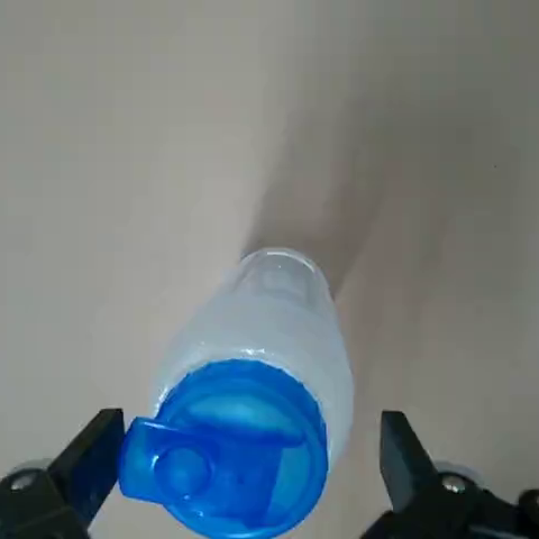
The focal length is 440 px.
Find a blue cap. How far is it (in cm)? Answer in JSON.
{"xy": [229, 455], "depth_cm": 13.3}
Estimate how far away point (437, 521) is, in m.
0.081
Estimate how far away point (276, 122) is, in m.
0.349
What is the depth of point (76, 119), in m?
0.354
